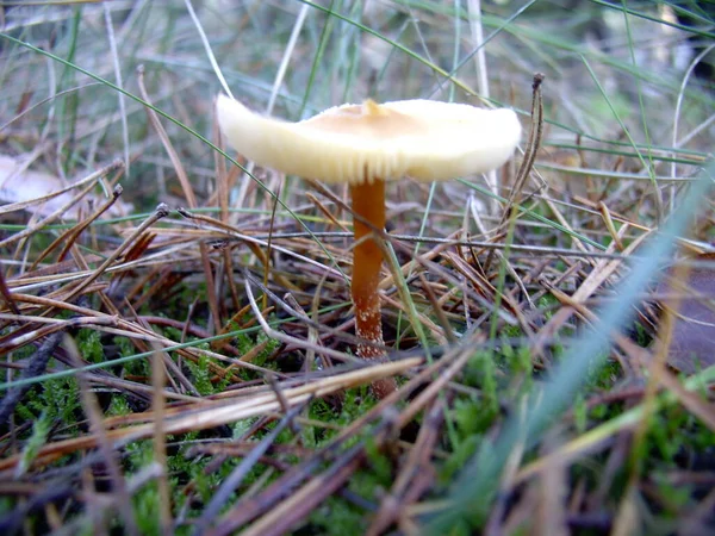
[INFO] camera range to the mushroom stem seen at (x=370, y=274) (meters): 0.117
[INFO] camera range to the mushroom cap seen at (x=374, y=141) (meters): 0.100
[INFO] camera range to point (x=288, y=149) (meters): 0.095
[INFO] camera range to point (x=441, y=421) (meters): 0.097
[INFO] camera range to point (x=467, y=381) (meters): 0.104
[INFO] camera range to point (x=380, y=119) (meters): 0.108
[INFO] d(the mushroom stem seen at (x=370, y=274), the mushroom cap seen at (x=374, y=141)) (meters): 0.027
